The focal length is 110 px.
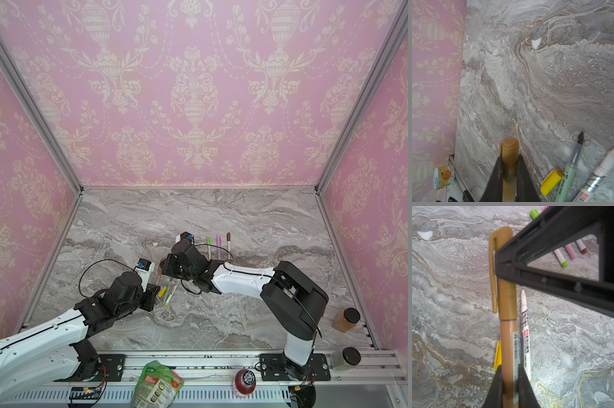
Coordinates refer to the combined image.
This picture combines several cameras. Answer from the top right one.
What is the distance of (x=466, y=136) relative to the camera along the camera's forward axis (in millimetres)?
401

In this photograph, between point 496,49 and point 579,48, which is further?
point 496,49

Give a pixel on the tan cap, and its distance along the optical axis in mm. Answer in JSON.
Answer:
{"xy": [508, 145], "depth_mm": 82}

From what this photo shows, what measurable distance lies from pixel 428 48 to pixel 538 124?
1.709 ft

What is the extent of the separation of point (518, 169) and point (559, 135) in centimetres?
11.0

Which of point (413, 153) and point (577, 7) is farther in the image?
point (413, 153)

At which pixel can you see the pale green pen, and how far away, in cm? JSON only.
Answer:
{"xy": [568, 174], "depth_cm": 14.7}

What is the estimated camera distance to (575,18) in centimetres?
15.8

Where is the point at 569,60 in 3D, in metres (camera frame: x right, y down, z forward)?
(0.079, -0.054, 0.162)

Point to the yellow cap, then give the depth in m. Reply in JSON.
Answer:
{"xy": [551, 181], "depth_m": 0.165}

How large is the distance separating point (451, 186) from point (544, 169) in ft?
1.637

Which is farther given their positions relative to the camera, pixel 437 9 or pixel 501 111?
pixel 437 9

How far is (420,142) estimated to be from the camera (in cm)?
45.8

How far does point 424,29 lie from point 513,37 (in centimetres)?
42.0

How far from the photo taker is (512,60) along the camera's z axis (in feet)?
0.807

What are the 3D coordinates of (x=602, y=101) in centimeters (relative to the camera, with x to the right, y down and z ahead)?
(10.3, 0.0, 13.4)

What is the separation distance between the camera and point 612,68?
128mm

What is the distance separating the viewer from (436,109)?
0.486 meters

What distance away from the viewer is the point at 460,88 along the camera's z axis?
46.9cm

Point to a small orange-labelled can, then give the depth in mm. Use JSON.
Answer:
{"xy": [443, 176], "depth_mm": 444}

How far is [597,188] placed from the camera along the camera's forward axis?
0.136 m
